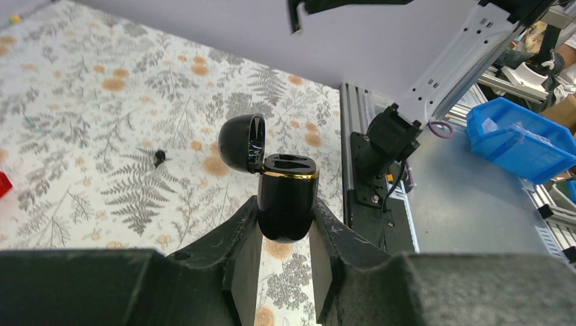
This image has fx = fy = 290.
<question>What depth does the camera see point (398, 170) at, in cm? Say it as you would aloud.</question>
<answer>Sixty-five centimetres.</answer>
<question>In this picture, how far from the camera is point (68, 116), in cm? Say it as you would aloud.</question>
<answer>Forty-eight centimetres.</answer>
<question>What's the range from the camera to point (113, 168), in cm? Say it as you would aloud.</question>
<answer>Forty-four centimetres.</answer>
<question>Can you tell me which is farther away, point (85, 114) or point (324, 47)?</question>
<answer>Point (324, 47).</answer>
